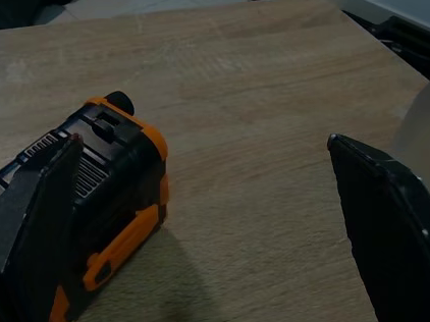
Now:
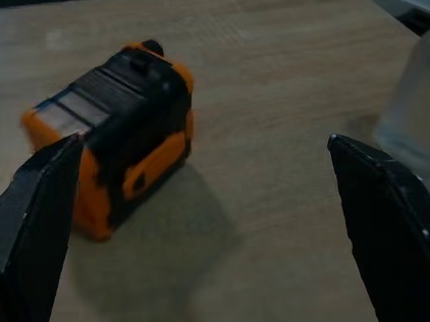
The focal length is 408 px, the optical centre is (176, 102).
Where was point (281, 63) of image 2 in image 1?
[266, 98]
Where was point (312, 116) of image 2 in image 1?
[301, 163]
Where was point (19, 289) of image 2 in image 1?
on the gripper
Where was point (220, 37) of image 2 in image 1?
[200, 67]
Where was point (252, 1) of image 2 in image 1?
[234, 25]
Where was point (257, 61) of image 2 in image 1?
[240, 96]
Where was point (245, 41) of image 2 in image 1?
[227, 72]
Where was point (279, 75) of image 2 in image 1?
[264, 113]
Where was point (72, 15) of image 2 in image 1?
[39, 42]
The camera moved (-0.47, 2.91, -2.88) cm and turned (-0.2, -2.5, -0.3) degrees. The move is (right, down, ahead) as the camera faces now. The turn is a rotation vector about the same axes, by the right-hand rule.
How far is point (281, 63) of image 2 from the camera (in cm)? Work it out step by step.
Match in image 1: (266, 98)
Lens distortion: small
Corrected for the turn = (266, 98) rotated by (0.2, 2.5, 0.3) degrees = (285, 97)
Shift in y = 97 - 63 = 34 px
Pixels from centre = 97 - 102 = -5 px
Depth = (focal length * move down - pixels from centre * move ahead) / shift = (408 * 2.91 - (-5) * (-2.88)) / 34 = (1187.28 - 14.4) / 34 = 1172.88 / 34 = 34.5 cm
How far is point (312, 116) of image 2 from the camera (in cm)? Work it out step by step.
Match in image 1: (301, 163)
Lens distortion: small
Corrected for the turn = (301, 163) rotated by (0.2, 2.5, 0.3) degrees = (320, 163)
Shift in y = 163 - 116 = 47 px
Pixels from centre = 163 - 102 = 61 px
Depth = (focal length * move down - pixels from centre * move ahead) / shift = (408 * 2.91 - 61 * (-2.88)) / 47 = (1187.28 - (-175.68)) / 47 = 1362.96 / 47 = 29.0 cm
